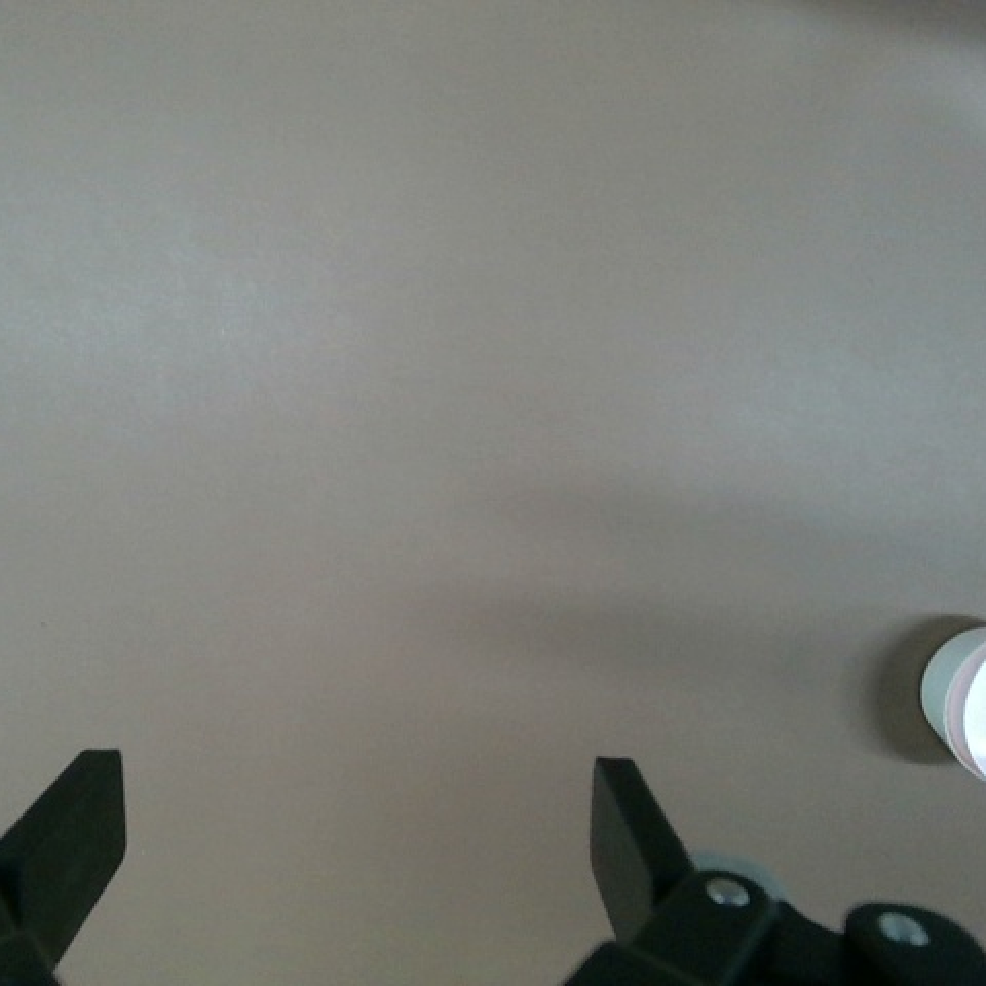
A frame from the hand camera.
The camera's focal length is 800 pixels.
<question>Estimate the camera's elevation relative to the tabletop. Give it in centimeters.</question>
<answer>The camera is at 58.5cm.</answer>
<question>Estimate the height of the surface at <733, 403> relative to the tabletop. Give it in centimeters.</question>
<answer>It's 0.0cm up.</answer>
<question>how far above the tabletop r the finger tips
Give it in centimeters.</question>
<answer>The drop is 43.0cm.</answer>
